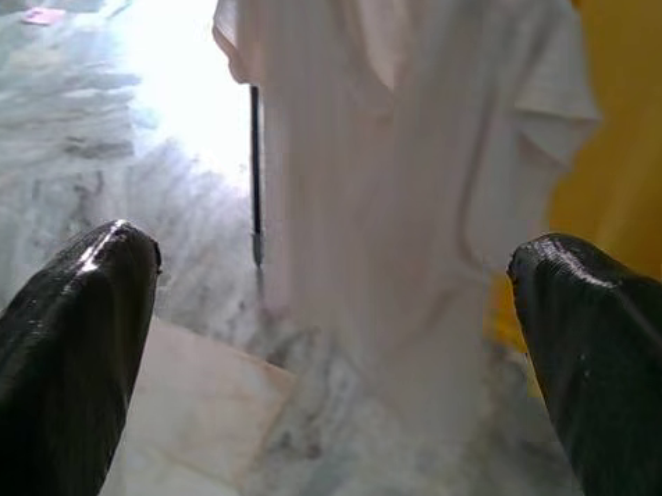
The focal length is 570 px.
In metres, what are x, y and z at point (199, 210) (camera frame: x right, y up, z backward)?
(-0.287, 0.082, -1.221)

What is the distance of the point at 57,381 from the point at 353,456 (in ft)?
2.797

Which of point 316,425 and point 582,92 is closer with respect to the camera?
point 582,92

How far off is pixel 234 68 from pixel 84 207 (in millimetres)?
828

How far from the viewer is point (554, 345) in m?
0.089

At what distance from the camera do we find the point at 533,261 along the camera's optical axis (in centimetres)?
9.7

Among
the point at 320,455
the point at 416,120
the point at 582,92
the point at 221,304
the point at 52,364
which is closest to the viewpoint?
the point at 52,364

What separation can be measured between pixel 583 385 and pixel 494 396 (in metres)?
0.916

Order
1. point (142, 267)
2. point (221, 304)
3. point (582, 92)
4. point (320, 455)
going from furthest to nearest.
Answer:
point (221, 304) > point (320, 455) > point (582, 92) > point (142, 267)

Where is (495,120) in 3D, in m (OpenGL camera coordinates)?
(0.100, 0.078, -0.348)

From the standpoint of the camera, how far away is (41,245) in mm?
1128

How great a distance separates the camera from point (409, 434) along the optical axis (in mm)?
888

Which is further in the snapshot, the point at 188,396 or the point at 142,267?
the point at 188,396

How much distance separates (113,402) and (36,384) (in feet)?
0.072

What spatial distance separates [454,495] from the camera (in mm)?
835

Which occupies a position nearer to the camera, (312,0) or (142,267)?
(142,267)

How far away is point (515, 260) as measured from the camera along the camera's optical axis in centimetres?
10.4

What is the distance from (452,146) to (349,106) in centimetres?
10.2

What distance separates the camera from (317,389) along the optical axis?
0.929 metres

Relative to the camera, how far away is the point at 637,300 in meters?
0.074

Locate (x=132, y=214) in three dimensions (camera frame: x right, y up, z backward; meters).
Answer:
(-0.430, 0.072, -1.207)

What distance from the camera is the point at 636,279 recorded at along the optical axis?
7.8cm

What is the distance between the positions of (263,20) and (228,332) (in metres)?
0.652
